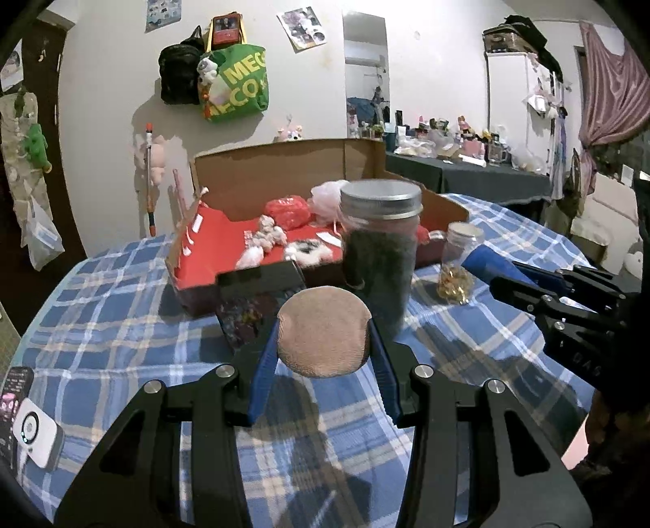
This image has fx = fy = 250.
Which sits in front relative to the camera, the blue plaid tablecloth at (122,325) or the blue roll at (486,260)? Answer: The blue roll sits closer.
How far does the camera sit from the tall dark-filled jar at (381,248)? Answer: About 16 centimetres from the camera.
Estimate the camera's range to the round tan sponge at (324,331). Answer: Estimated at 11 centimetres.
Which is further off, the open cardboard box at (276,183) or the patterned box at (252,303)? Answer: The open cardboard box is the farther one.
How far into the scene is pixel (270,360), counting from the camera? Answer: Roughly 9 centimetres from the viewpoint.
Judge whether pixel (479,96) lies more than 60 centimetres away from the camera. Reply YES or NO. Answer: YES
